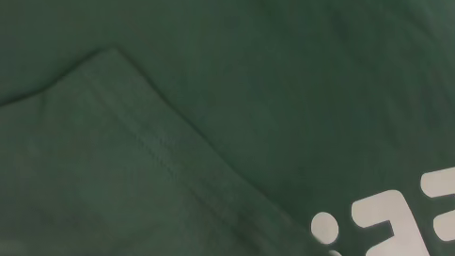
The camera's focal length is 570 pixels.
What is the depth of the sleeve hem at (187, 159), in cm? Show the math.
Actual size ≈ 2.1 cm
Edges: (173, 175), (206, 141)
Size in the image = √((206 − 173)² + (175 − 141)²) = 47 px
Distance = focal length × actual size ÷ size in the image = 570 × 2.1 ÷ 47 = 25.5 cm
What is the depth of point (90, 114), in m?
0.243
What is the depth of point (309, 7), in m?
0.292
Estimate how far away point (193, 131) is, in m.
0.251
